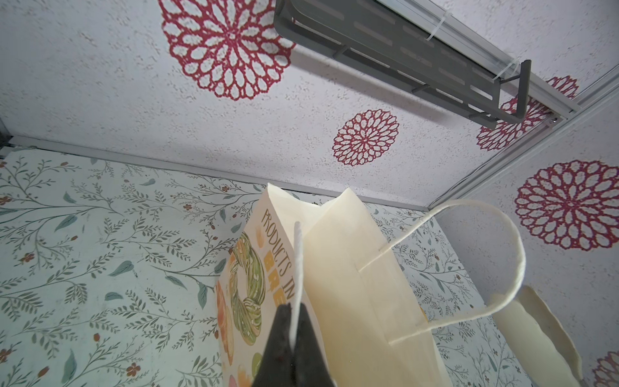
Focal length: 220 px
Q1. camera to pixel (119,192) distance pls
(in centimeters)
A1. Close to 41.2 cm.

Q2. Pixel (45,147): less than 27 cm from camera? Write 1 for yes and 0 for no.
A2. 0

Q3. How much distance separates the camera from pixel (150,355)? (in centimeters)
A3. 29.8 cm from the camera.

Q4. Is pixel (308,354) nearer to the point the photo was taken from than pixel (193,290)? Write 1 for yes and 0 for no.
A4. 1

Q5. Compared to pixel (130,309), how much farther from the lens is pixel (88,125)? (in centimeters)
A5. It's 10.8 cm farther away.

